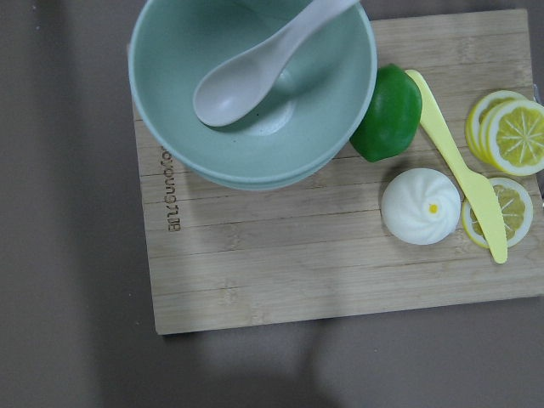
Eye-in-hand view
**Along the camera's optical axis, how much farther is the point at (378, 259) than the green bowl @ (293, 123)?**
About 66 mm

**The point at (76, 189) is it farther from camera than the point at (274, 80)?**
Yes

**i need the depth for the wooden board @ (339, 246)**
About 324 mm

**The point at (76, 189) and the wooden board @ (339, 246): distance?**
About 227 mm

**How far away does the point at (466, 79) sit from the point where this was shot?**
About 326 mm

